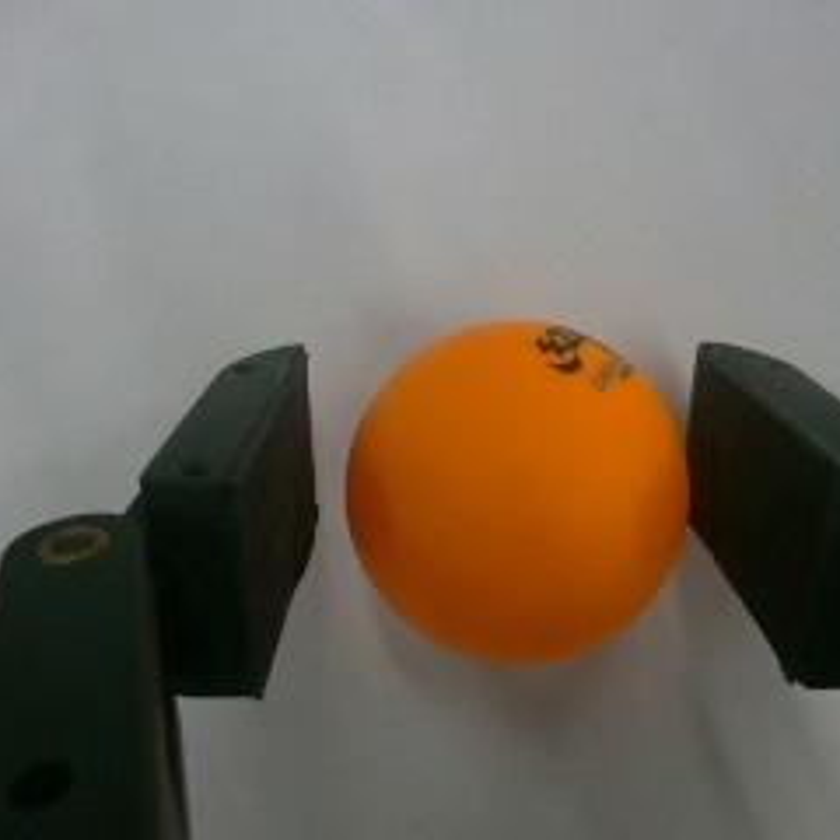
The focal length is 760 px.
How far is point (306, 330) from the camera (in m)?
0.117
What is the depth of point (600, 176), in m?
0.118
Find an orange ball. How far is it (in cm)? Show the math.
Pixel: (516, 495)
Edge pixels: (348, 491), (687, 491)
Apparent span = 687 − 348 = 339 px
Actual span ≈ 3.7 cm
Depth = focal length × actual span / apparent span = 760 × 3.7 / 339 = 8.3 cm
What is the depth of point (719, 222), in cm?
11.6
